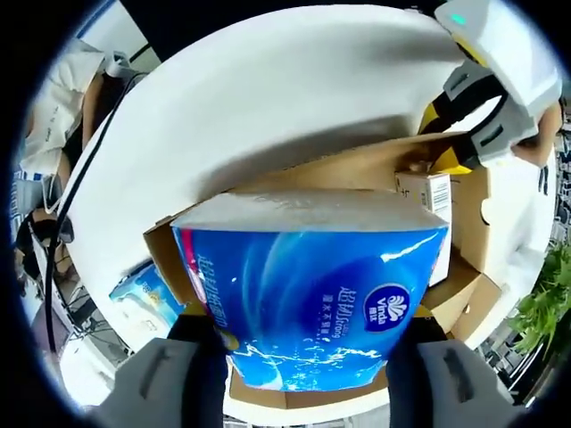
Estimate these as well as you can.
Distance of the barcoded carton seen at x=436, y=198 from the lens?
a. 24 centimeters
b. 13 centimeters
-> b. 13 centimeters
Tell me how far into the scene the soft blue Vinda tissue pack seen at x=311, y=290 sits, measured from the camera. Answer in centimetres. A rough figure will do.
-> 5 centimeters
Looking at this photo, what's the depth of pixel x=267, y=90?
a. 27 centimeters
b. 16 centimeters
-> b. 16 centimeters
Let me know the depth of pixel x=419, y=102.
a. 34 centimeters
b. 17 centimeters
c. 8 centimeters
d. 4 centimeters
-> b. 17 centimeters
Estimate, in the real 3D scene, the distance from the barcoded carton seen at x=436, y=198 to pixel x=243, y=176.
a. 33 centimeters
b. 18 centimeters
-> b. 18 centimeters
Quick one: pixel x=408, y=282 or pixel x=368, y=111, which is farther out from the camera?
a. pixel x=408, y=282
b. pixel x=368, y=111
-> b. pixel x=368, y=111
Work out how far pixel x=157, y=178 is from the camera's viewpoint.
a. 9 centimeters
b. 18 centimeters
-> b. 18 centimeters
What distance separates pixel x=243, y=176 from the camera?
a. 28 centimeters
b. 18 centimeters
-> b. 18 centimeters
